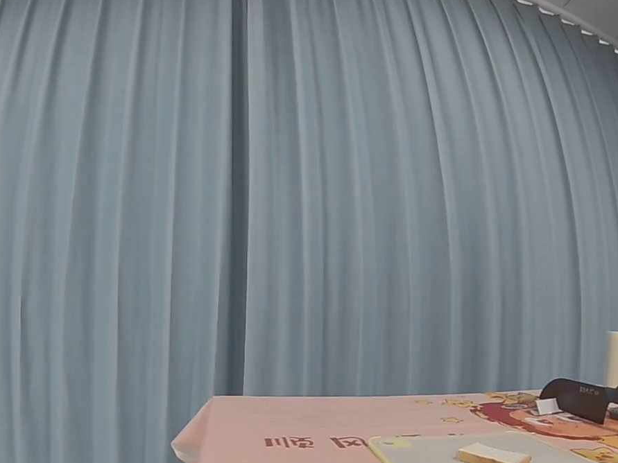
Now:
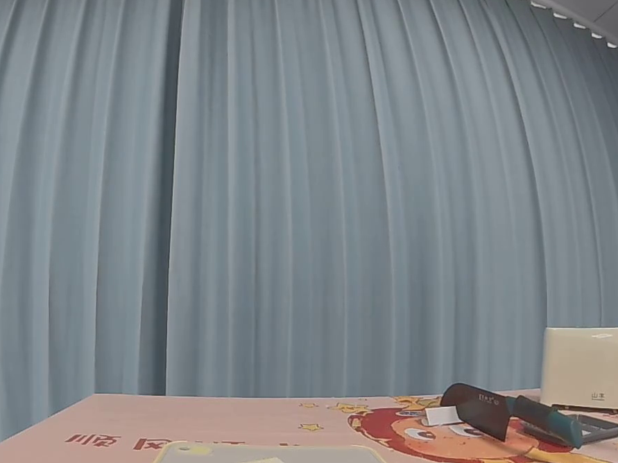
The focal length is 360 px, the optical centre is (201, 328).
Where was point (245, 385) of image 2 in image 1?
[316, 386]
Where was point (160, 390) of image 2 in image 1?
[244, 391]
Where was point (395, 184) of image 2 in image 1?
[451, 193]
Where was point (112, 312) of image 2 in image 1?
[187, 313]
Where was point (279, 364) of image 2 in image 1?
[350, 365]
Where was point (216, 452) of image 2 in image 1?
[415, 444]
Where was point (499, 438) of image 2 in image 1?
[598, 421]
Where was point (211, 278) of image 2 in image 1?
[285, 280]
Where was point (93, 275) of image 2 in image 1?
[167, 275]
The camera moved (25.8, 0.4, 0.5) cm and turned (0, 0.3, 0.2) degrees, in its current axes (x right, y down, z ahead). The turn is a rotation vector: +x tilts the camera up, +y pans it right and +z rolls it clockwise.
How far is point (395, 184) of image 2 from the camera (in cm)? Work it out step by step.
Match in image 1: (451, 193)
Lens distortion: too large to triangulate
Depth by eye ~ 120.3 cm
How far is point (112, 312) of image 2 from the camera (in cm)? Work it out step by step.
Match in image 1: (187, 313)
Lens distortion: small
With the camera's turn undone = (187, 313) rotated by (0, -0.3, -0.2) degrees = (185, 313)
Shift in x = 185 - 112 = 73 px
Pixels from centre = 185 - 201 = -16 px
Depth = (focal length * move right - pixels from centre * move ahead) / shift = (360 * 25.8 - (-16) * 0.5) / 73 = (9288 - (-8)) / 73 = 9296 / 73 = 127.3 cm
